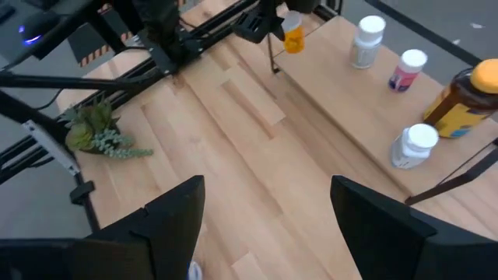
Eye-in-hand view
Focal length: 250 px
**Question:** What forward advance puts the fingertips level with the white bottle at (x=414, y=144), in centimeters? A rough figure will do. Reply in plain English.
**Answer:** The approach depth from the fingertips to the white bottle at (x=414, y=144) is about 24 cm.

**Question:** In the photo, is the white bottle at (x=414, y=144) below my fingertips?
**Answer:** No.

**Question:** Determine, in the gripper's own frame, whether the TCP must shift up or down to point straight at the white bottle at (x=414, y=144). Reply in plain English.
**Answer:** In the gripper's own frame, the vertical direction toward the white bottle at (x=414, y=144) is down.

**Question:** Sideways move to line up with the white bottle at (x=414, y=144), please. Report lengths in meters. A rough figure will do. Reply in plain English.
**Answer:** The TCP must translate sideways to align with the white bottle at (x=414, y=144), by 0.23 m to the right.

